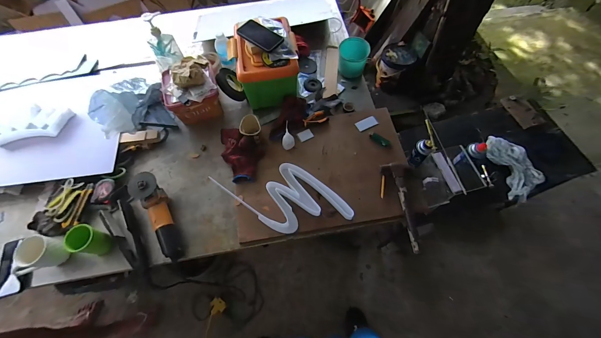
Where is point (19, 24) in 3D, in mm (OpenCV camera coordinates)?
(-1885, -968, 1738)

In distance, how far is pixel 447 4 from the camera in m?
1.379

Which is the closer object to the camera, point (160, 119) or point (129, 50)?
point (160, 119)

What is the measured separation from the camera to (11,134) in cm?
92.5

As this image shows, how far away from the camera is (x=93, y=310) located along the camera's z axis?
1350mm

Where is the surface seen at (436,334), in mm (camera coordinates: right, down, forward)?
(676, 827, 1292)

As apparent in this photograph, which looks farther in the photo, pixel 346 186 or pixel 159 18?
pixel 159 18

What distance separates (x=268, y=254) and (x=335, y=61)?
112.3 cm

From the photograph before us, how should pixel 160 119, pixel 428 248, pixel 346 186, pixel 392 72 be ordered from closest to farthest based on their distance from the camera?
1. pixel 346 186
2. pixel 160 119
3. pixel 428 248
4. pixel 392 72

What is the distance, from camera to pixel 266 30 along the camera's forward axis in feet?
2.927

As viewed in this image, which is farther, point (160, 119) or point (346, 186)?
point (160, 119)

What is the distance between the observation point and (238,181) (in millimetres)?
869

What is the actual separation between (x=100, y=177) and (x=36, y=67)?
0.721m

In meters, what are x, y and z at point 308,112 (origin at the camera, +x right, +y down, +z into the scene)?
(0.031, -0.215, 0.981)

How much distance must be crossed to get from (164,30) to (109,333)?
1.509 metres

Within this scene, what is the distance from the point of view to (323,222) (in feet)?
2.654

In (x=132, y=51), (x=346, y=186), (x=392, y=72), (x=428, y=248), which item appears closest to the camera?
(x=346, y=186)

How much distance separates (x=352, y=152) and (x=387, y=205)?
0.702 ft

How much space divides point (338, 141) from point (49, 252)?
3.057 ft

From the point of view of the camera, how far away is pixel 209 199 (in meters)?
0.872

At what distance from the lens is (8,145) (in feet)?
3.015

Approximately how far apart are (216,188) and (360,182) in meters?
0.489

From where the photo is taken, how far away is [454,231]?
4.644 ft
